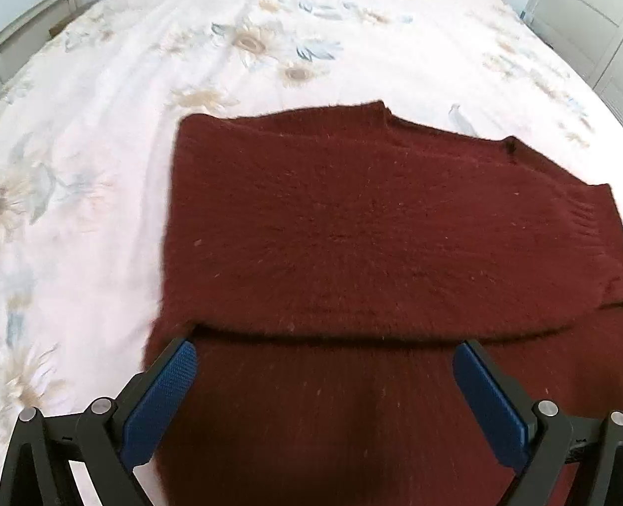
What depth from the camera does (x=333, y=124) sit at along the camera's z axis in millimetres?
248

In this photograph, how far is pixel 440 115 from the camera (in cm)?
29.5

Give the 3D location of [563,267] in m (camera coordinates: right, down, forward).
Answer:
(0.234, 0.014, 0.212)

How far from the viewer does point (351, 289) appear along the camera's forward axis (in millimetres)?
189

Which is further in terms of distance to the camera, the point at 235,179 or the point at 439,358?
the point at 235,179

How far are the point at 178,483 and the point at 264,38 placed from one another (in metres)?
0.495

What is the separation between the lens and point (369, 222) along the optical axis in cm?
21.2

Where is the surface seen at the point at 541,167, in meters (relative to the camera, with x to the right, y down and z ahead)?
(0.264, -0.100, 0.267)

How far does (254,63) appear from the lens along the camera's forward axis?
0.314 metres

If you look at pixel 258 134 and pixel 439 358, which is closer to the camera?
pixel 439 358

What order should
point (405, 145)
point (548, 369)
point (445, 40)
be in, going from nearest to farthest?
point (548, 369) < point (405, 145) < point (445, 40)

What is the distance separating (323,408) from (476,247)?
16.4cm

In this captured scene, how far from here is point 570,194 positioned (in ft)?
0.833

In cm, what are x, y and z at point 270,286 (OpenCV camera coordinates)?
(-2.5, 2.1, 18.5)

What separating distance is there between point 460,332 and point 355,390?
0.269ft

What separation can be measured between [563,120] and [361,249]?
498 mm

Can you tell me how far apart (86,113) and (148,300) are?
267 millimetres

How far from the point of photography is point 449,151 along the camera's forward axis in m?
0.259

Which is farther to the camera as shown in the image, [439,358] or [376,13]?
[376,13]

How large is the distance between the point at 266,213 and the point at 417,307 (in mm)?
119

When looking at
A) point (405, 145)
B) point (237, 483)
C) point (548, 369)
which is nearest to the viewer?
point (237, 483)

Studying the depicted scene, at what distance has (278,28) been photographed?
14.91 inches

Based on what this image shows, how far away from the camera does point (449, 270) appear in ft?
0.661
